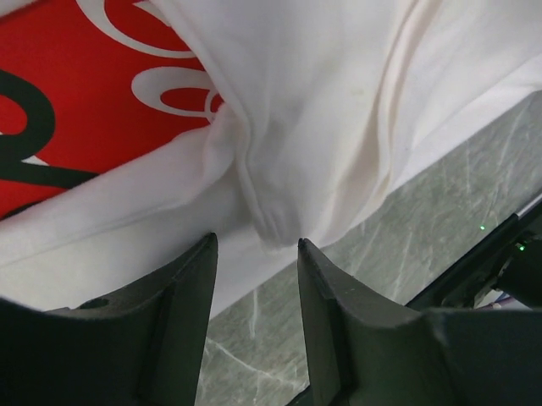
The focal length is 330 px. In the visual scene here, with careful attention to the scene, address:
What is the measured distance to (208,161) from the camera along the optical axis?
0.122m

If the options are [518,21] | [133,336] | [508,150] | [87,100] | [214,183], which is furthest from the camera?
[508,150]

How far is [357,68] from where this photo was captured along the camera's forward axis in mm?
138

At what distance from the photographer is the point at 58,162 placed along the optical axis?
10.6 cm

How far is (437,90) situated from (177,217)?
0.136 metres

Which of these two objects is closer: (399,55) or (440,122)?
(399,55)

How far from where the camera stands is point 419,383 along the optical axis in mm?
37

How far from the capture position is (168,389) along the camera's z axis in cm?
8.2

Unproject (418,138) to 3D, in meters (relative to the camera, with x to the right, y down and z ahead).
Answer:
(0.078, -0.035, 0.173)

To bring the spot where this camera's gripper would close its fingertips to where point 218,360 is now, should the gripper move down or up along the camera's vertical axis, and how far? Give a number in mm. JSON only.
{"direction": "down", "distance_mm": 76}

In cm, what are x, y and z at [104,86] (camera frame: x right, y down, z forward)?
(-5.2, -3.7, 10.3)

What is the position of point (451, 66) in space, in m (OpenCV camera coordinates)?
(0.086, -0.066, 0.155)

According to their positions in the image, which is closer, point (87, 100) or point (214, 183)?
point (87, 100)

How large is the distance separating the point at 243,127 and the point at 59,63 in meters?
0.059

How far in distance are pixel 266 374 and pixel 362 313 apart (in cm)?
19.0

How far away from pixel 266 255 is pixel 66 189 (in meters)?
0.095

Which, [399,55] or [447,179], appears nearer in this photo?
[399,55]

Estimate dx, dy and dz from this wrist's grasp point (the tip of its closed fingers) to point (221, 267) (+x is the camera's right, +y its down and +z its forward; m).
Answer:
(-0.017, 0.013, 0.011)

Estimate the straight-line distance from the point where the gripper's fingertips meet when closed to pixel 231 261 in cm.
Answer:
2.1

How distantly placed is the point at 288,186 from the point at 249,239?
3.4 cm

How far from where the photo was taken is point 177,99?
116 millimetres

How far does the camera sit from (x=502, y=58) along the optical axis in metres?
0.165

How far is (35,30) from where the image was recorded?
0.294 ft

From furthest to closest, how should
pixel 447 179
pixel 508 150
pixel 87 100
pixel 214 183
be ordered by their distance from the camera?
pixel 508 150 > pixel 447 179 > pixel 214 183 > pixel 87 100

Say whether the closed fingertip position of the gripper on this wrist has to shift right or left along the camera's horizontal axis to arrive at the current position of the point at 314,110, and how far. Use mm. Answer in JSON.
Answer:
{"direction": "right", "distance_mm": 24}

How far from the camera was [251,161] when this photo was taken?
13.2 cm

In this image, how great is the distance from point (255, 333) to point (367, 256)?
9.0cm
